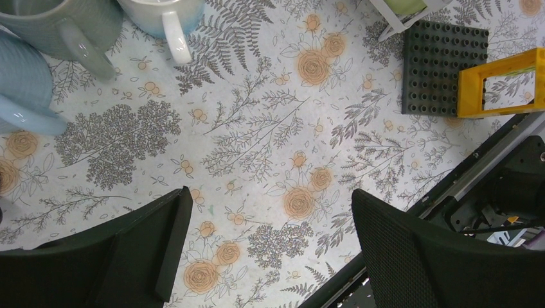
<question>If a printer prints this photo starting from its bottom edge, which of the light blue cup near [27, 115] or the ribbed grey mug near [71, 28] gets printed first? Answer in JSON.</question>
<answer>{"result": "the light blue cup"}</answer>
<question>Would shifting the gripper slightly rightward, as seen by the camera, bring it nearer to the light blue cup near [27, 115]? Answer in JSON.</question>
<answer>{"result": "no"}</answer>
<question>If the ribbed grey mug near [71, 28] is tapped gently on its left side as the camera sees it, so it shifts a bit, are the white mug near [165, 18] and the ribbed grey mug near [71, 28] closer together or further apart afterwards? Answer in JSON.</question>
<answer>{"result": "closer together"}</answer>
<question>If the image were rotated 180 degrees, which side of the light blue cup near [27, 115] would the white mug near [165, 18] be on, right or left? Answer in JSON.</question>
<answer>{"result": "left"}</answer>
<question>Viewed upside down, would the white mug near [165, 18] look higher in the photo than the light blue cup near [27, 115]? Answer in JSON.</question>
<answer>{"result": "no"}</answer>
